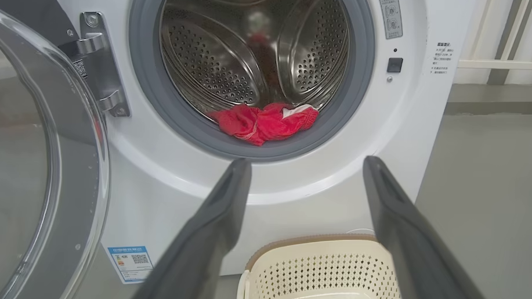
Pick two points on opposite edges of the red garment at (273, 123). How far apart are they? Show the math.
Physical span ~ 15.9 cm
Opposite edges: (219, 126), (312, 122)
Span in pixels = sqrt((312 - 219)**2 + (126 - 122)**2) = 93 px
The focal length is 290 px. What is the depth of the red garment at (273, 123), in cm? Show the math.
Distance from the camera = focal length * physical span / span in pixels = 290 * 15.9 / 93 = 49.6 cm
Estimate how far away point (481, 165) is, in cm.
95.9
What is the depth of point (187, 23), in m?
0.678
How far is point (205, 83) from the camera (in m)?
0.750
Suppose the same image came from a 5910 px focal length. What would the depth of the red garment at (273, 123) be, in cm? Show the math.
Distance from the camera = focal length * physical span / span in pixels = 5910 * 15.9 / 93 = 1010.4 cm
